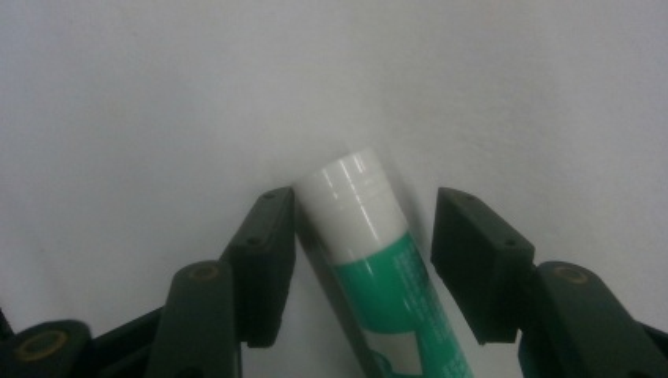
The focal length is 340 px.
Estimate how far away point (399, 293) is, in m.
0.091
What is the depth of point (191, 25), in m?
0.109
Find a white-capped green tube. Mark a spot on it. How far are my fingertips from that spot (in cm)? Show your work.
Where the fingertips would meet: at (360, 209), depth ≈ 11.2 cm
White-capped green tube: at (347, 199), depth ≈ 9.0 cm
Ahead = object depth − fingertip depth = 9.0 − 11.2 = -2.2 cm
Right of the fingertips ≈ -0.5 cm
Down from the fingertips ≈ -0.4 cm
Distance = √(ahead² + right² + down²) = √((-2.2)² + (-0.5)² + (-0.4)²) = 2.3 cm
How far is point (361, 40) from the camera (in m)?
0.116
